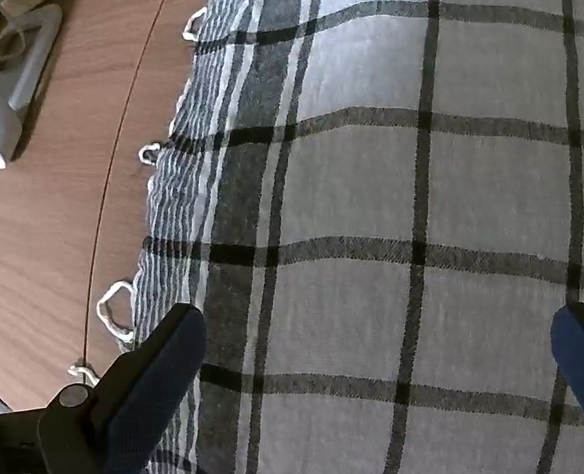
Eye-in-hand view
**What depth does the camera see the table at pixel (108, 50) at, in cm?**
It's 25.2 cm away.

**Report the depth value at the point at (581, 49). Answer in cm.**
Looks like 13.3 cm.

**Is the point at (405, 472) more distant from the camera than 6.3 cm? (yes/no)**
yes

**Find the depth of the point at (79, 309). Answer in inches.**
9.0 in or so.

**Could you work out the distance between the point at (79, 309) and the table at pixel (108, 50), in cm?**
Straight line: 16.7 cm.

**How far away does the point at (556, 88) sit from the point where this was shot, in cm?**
Its depth is about 13.7 cm.

